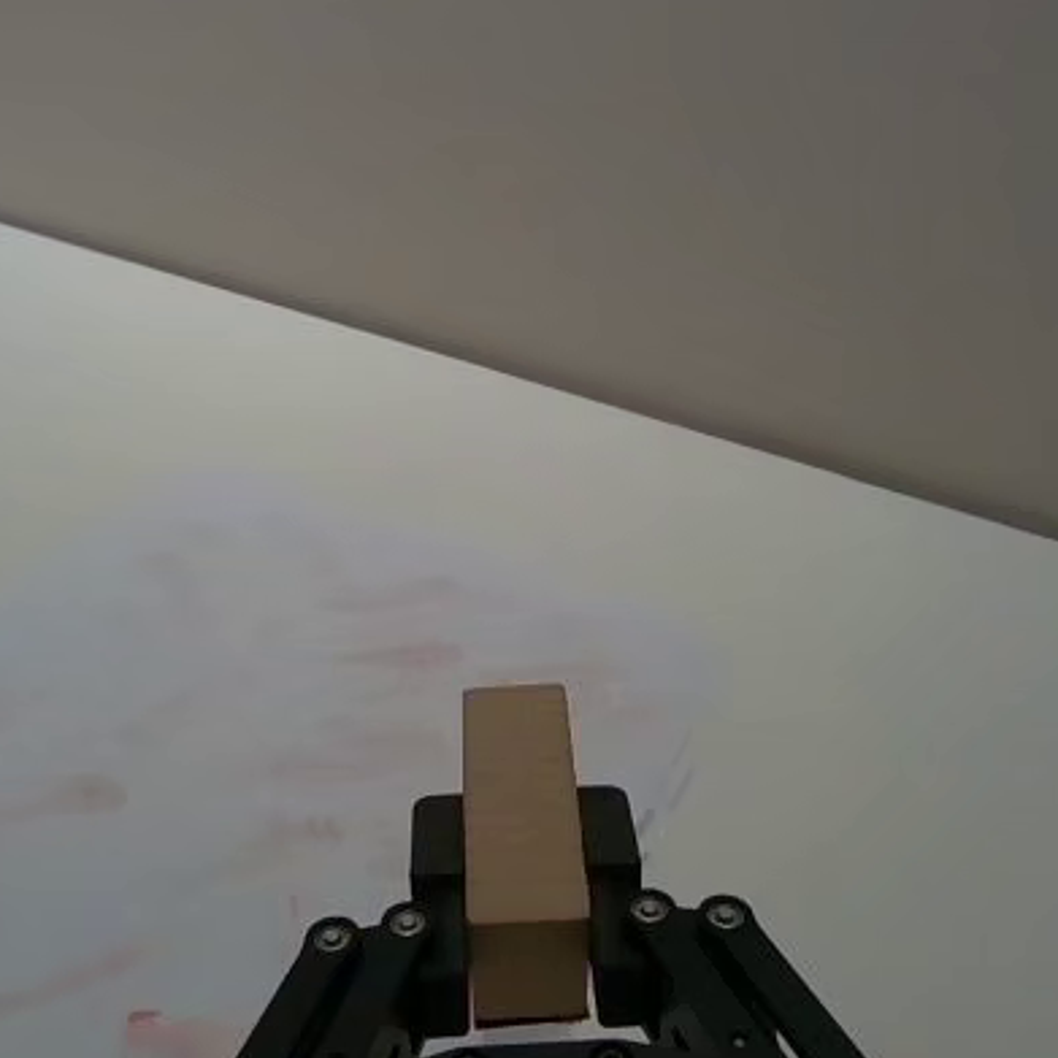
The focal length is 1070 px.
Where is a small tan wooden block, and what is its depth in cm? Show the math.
Position in the image: (529, 902)
Edges: (521, 685), (530, 1021)
Span in the image = √((530 − 521)² + (1021 − 685)²) = 336 px
True span ≈ 5.2 cm
Depth = focal length × true span ÷ span in the image = 1070 × 5.2 ÷ 336 = 16.6 cm
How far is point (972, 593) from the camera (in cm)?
36.8
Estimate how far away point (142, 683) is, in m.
0.300
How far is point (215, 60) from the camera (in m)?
0.463
